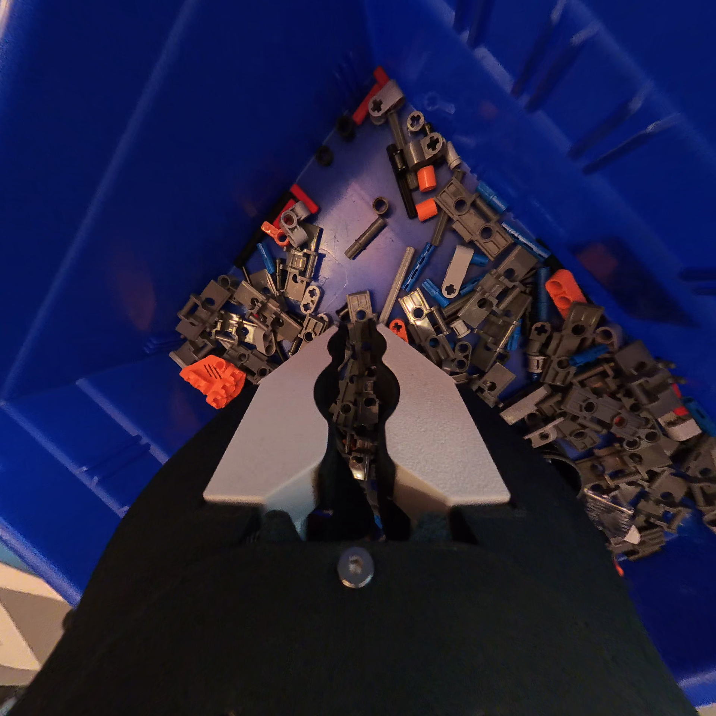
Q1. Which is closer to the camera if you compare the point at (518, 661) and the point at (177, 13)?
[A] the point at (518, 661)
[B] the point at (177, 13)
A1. A

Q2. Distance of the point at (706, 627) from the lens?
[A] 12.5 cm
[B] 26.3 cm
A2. A

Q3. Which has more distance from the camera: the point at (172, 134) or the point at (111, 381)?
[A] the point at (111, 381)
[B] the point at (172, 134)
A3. A

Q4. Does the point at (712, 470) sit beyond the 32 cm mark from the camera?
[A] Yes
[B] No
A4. B

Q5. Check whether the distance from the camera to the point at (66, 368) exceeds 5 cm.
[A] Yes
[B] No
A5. A

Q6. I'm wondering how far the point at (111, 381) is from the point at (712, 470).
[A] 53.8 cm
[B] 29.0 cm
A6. B

